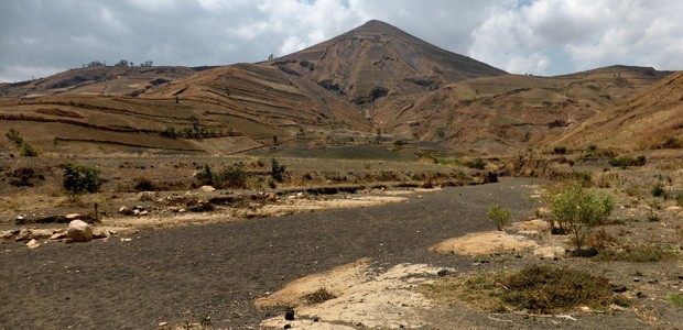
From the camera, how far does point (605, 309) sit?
26.0 ft

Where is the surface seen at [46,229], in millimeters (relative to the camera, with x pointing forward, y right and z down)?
(19281, -12154, 2658)

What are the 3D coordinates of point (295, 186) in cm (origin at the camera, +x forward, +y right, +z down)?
(3806, -372, 175)

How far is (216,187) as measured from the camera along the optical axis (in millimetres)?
33906

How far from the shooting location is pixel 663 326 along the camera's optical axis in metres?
7.03

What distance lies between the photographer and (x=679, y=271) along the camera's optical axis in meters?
10.3

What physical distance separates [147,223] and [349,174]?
2871 centimetres

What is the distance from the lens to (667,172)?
4078 cm

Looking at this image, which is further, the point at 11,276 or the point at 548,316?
the point at 11,276

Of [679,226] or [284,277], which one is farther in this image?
[679,226]

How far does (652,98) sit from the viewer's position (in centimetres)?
7606

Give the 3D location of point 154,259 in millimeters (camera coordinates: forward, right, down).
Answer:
(15359, -6135, 3095)

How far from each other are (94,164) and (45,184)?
6822mm

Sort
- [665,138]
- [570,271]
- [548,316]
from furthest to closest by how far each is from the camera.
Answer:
[665,138]
[570,271]
[548,316]

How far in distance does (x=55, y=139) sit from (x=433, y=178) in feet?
190

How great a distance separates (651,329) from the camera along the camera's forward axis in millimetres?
6898

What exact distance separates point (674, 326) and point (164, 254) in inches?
561

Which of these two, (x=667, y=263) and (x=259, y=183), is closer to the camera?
(x=667, y=263)

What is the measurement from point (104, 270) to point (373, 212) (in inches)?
621

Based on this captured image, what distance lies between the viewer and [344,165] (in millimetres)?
53844

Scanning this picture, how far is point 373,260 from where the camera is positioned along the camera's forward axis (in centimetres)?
1423

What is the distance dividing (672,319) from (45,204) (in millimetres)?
25948

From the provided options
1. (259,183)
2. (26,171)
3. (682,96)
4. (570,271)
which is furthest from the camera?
(682,96)
